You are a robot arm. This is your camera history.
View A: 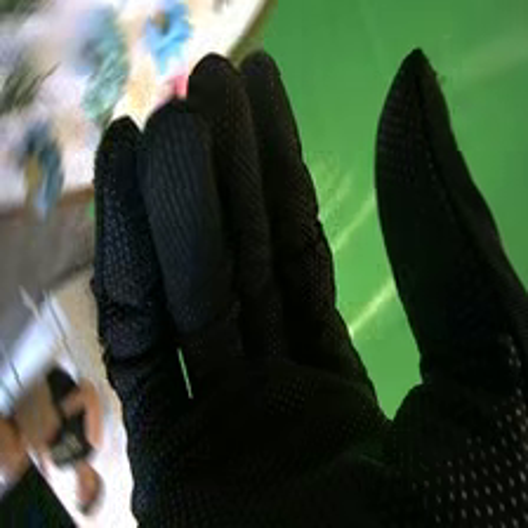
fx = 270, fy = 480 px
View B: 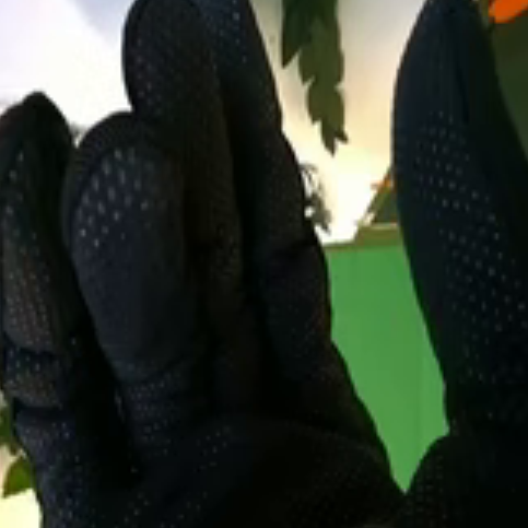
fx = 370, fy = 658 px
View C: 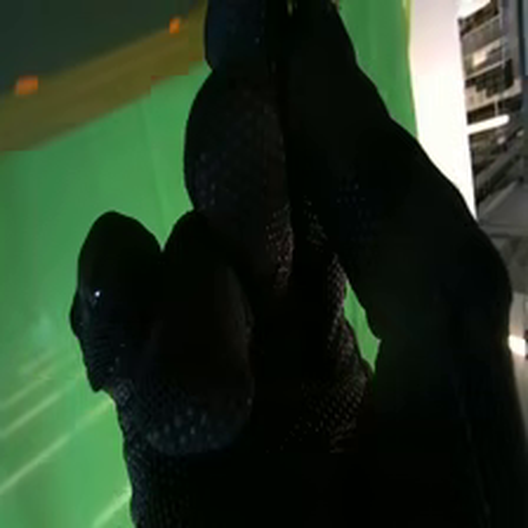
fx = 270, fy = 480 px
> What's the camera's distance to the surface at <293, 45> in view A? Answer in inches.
31.7
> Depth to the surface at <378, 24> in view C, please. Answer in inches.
36.5
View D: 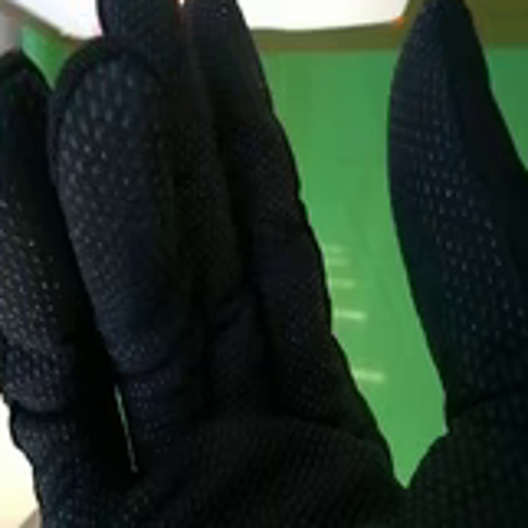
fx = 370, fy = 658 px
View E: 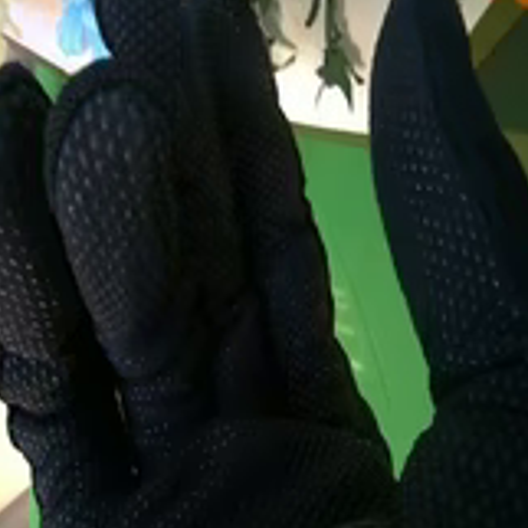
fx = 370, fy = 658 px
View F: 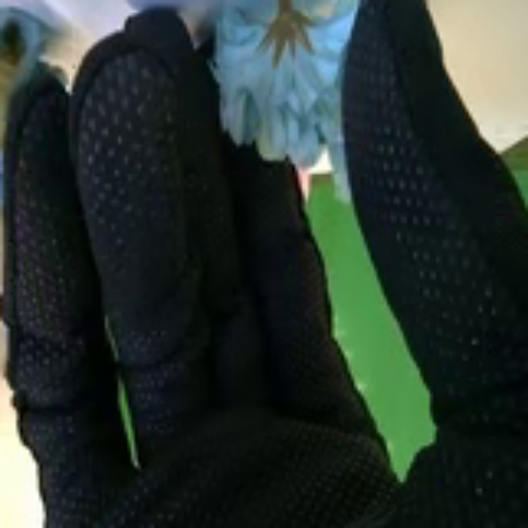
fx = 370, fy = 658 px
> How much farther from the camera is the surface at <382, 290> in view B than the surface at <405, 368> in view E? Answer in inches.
6.6
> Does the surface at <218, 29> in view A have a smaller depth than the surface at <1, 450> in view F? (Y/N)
Y
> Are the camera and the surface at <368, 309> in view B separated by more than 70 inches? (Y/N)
N
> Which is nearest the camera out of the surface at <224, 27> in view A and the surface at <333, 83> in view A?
surface at <224, 27> in view A
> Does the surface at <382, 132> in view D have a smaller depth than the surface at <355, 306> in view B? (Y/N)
Y
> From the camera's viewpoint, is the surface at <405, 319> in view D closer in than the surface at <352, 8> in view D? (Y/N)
N
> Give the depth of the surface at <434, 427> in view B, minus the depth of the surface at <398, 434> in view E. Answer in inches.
5.3
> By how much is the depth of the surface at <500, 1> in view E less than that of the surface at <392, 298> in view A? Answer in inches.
28.0
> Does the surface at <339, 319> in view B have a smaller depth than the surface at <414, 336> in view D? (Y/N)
N
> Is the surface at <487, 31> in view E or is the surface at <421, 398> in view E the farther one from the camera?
surface at <421, 398> in view E
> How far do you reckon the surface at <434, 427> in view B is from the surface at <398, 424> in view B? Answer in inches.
3.1
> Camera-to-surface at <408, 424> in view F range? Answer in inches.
29.5
